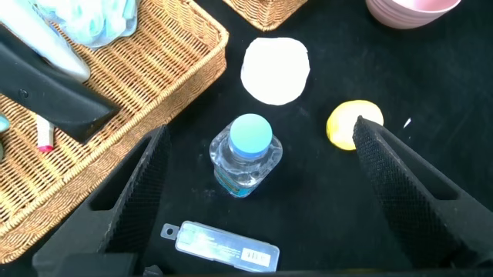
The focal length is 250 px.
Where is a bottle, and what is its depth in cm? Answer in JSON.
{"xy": [245, 149], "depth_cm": 18.0}
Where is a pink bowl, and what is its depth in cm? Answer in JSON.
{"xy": [399, 14], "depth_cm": 38.6}
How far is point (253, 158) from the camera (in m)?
0.190
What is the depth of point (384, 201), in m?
0.099
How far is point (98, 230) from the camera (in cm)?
6.7
